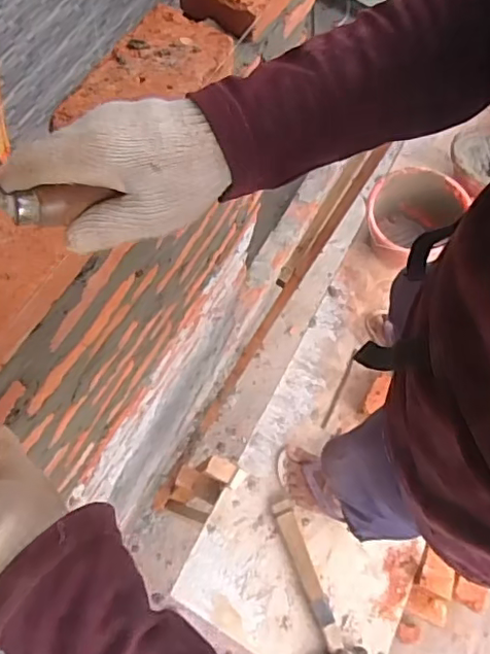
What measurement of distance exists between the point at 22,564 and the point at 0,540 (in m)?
0.021

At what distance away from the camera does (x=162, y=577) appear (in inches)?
91.99

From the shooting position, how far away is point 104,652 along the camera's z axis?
31.7 cm

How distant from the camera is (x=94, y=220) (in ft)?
1.082

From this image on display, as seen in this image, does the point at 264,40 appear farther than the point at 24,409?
Yes

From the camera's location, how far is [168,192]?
1.033 ft

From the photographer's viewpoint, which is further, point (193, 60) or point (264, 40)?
point (264, 40)

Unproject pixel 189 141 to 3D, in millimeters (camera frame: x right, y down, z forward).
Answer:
(-32, -107, 311)

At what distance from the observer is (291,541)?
123.1cm

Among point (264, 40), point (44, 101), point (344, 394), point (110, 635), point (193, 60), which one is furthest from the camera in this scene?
point (44, 101)

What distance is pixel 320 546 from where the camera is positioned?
1231 mm

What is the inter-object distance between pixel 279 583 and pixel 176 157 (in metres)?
1.062

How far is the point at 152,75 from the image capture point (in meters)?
0.526

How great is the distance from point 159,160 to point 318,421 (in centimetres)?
106.4

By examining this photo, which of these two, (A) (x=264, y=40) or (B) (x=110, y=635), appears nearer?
(B) (x=110, y=635)

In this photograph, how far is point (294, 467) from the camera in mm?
1255

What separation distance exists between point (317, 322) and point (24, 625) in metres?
1.098

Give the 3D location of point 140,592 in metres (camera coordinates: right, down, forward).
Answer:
(-0.061, 0.144, 0.350)

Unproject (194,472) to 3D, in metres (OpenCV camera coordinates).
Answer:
(-0.117, 0.295, 1.299)

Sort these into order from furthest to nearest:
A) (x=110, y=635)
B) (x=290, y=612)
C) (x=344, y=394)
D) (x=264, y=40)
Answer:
1. (x=344, y=394)
2. (x=290, y=612)
3. (x=264, y=40)
4. (x=110, y=635)

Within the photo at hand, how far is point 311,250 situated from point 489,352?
5.065 feet

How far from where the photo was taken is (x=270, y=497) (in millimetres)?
1250

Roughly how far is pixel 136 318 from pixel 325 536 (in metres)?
0.687
